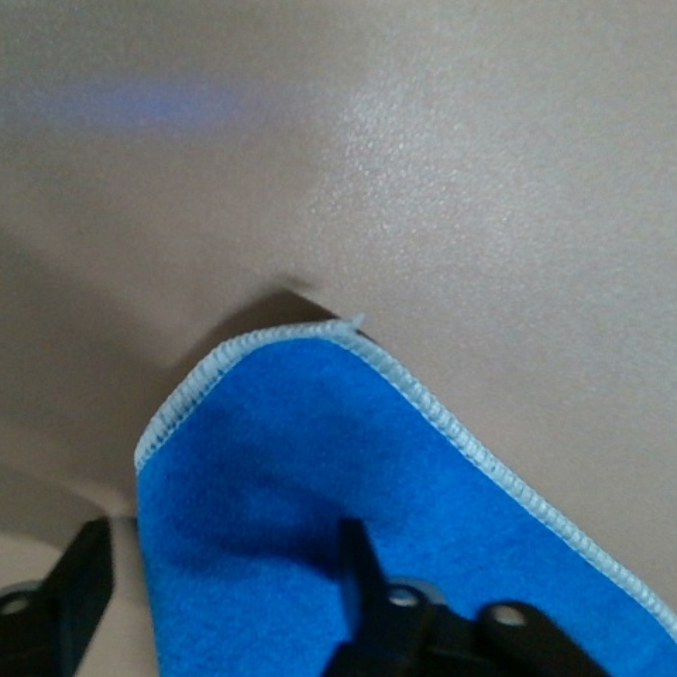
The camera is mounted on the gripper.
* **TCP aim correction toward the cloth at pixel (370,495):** Right: 3.9 cm, up: 2.1 cm
